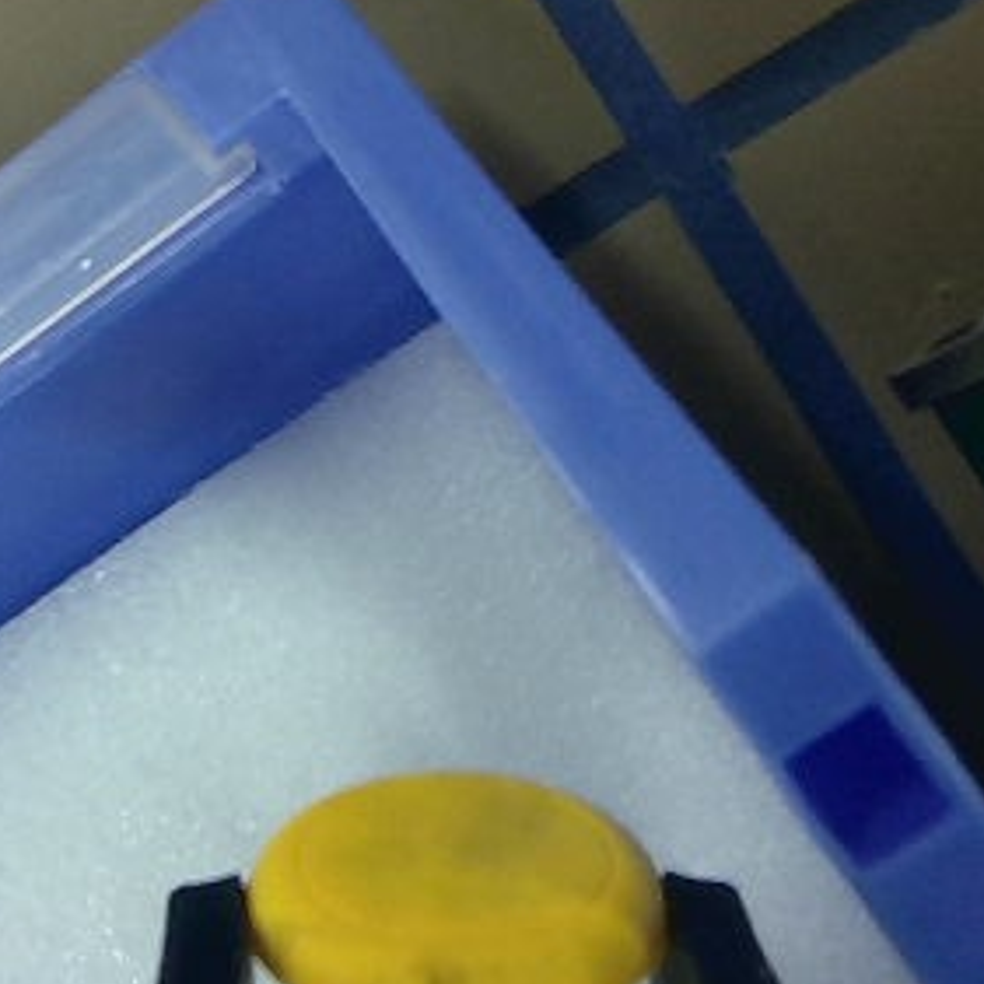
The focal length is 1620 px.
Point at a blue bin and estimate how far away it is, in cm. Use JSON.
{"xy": [57, 358], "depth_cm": 20.3}
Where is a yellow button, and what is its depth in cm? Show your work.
Pixel: (456, 919)
Endpoints: (253, 920), (663, 920)
Size in pixels = 663 − 253 = 410 px
True size ≈ 3.7 cm
Depth = focal length × true size ÷ size in pixels = 1620 × 3.7 ÷ 410 = 14.6 cm
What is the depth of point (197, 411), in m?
0.227
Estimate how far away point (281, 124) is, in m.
0.197
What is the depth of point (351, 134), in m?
0.184
